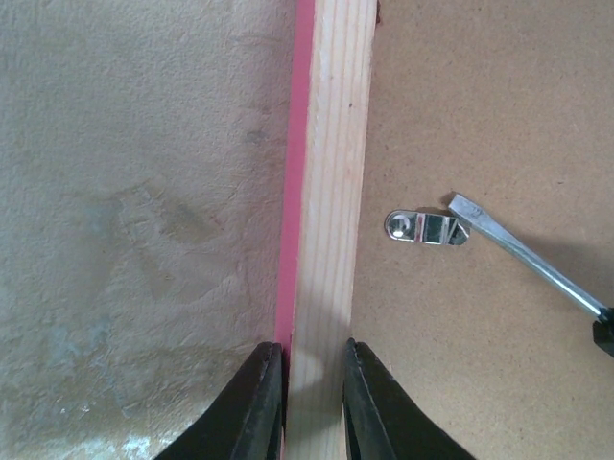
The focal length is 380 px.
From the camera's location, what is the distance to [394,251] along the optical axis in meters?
0.103

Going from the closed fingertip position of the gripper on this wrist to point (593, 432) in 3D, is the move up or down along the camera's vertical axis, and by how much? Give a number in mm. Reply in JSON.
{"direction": "down", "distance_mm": 36}

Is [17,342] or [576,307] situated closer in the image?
[17,342]

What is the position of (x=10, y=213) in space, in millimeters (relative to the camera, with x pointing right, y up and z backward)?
(-68, 4, -85)

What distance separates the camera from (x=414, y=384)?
111 millimetres

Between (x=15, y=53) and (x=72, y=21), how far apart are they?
14 mm

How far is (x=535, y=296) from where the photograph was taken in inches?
4.55

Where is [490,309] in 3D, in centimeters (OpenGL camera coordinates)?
(5.5, -2.3, -11.2)

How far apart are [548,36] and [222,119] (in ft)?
0.315

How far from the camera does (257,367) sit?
0.077m

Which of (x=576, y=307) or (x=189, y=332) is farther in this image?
(x=576, y=307)

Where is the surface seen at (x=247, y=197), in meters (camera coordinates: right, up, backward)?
(-0.016, 0.009, -0.099)

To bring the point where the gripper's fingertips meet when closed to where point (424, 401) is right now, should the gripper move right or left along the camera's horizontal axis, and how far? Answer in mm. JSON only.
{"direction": "right", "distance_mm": 34}

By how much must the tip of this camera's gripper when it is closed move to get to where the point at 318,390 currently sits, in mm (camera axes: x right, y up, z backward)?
(1, -3, 10)

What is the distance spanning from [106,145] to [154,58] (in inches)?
0.94

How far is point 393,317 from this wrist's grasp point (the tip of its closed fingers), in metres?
0.027

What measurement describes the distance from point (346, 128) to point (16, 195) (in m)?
0.077

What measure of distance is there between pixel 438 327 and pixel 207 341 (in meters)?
0.066

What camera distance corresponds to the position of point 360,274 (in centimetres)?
10.3

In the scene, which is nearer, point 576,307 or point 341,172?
point 341,172

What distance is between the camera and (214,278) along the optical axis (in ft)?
0.325

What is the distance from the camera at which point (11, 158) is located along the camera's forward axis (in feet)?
0.275

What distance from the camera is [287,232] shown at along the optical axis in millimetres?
95

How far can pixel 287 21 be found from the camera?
96 mm

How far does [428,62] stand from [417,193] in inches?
1.37
